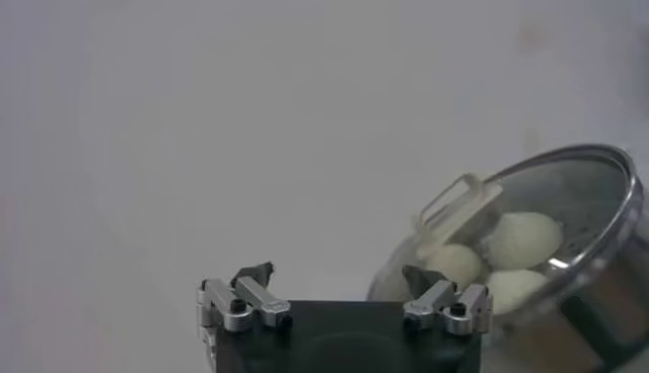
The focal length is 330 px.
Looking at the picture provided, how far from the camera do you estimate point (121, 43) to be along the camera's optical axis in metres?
0.572

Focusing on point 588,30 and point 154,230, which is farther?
point 588,30

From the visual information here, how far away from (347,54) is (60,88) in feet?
1.630

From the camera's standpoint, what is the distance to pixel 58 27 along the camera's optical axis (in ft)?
1.856

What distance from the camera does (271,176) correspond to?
1.896ft

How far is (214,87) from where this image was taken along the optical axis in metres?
0.577

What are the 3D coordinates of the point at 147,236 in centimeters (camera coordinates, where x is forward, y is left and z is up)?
(56.7, 30.5, -8.4)

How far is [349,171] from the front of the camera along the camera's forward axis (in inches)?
23.00

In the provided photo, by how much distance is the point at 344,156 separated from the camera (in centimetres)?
58.4

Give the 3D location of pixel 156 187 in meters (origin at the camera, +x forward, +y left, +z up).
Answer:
(0.569, 0.290, 0.001)

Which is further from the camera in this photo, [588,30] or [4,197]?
[588,30]

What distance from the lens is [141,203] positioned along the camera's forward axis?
22.35 inches

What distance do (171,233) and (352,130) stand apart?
1.177ft

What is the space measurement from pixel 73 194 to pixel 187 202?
19.3cm

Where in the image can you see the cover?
(568, 181)

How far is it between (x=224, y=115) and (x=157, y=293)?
0.326 m

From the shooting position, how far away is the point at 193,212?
571mm
